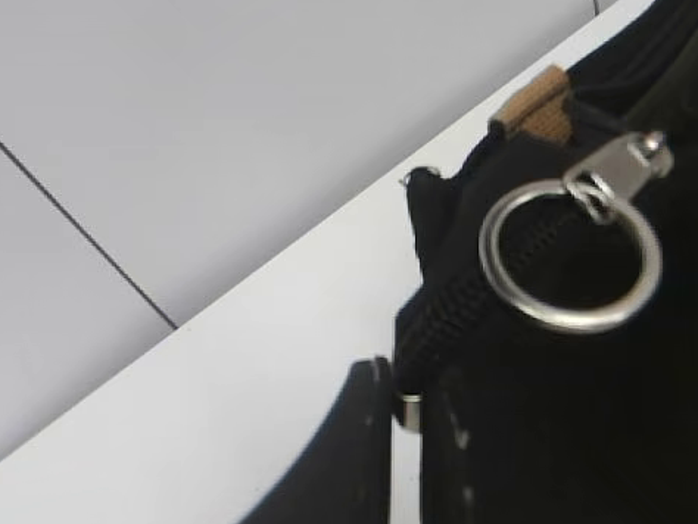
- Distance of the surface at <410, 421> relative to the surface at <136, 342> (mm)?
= 500
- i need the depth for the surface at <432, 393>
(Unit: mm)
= 105
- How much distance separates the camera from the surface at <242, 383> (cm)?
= 48.1
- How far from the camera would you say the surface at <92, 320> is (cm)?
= 54.0
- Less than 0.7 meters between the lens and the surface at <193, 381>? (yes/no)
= Yes
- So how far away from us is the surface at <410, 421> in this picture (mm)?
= 100
